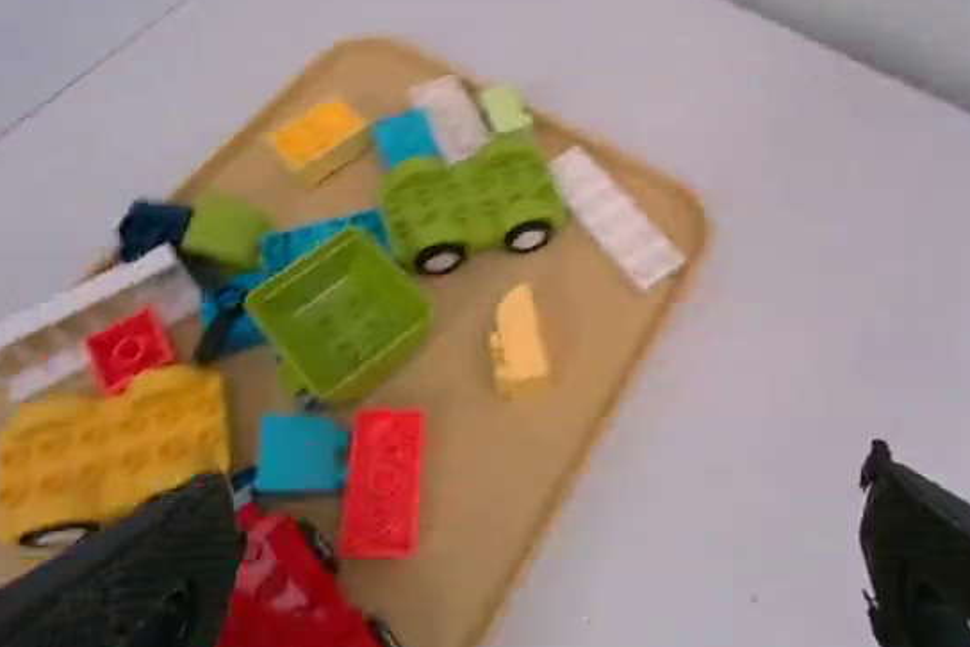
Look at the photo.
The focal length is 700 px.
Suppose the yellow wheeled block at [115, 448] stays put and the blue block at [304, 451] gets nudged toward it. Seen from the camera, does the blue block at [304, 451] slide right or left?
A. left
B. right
A. left
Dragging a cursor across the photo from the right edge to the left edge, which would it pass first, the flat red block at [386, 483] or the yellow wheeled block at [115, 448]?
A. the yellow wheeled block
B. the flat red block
B. the flat red block
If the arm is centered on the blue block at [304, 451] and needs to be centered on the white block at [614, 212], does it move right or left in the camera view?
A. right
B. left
A. right
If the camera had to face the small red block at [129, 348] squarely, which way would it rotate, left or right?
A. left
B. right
A. left
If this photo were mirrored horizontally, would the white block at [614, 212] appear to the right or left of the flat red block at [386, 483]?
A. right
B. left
B. left
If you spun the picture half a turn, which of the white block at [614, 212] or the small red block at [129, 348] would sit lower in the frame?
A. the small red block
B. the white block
B. the white block
